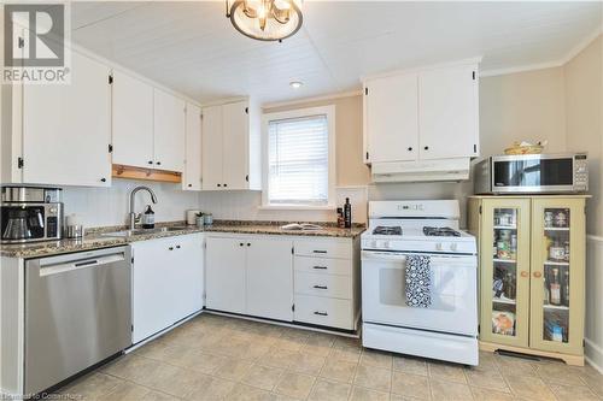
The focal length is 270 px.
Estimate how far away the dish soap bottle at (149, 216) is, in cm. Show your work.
Opposite edges: (148, 204), (148, 229)
Actual span ≈ 25.3 cm
Apparent span = 229 − 204 = 25 px
Distance from the camera = focal length × actual span ÷ apparent span = 270 × 25.3 ÷ 25 = 273.2 cm
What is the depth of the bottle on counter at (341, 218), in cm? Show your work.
Opposite edges: (339, 207), (341, 227)
Actual span ≈ 22.1 cm
Apparent span = √((341 − 339)² + (227 − 207)²) = 20 px
Distance from the camera = focal length × actual span ÷ apparent span = 270 × 22.1 ÷ 20 = 298.4 cm
